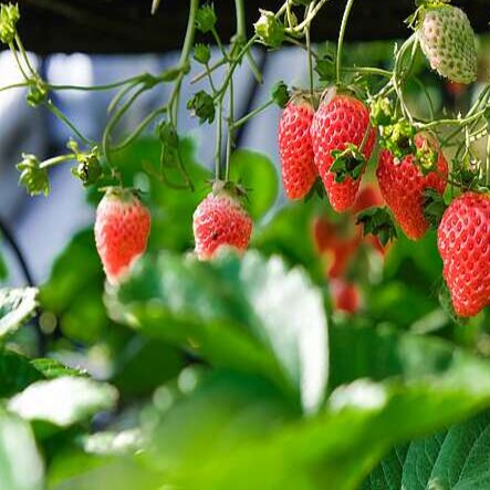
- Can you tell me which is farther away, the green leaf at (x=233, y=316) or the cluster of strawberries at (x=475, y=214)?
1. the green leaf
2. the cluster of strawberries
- 2. the cluster of strawberries
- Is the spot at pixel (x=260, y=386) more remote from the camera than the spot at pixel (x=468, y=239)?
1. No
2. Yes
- 1. No
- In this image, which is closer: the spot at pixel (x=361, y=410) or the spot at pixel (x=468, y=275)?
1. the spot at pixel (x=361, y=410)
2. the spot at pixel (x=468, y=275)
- 1. the spot at pixel (x=361, y=410)
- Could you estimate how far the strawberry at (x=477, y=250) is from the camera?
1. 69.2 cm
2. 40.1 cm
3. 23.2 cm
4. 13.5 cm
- 1. 69.2 cm
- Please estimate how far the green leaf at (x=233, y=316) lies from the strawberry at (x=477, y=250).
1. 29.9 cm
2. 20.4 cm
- 2. 20.4 cm
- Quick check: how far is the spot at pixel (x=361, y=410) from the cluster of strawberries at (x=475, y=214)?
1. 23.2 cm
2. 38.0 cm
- 1. 23.2 cm
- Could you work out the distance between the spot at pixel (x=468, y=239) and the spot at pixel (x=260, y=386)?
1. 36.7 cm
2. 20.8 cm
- 2. 20.8 cm
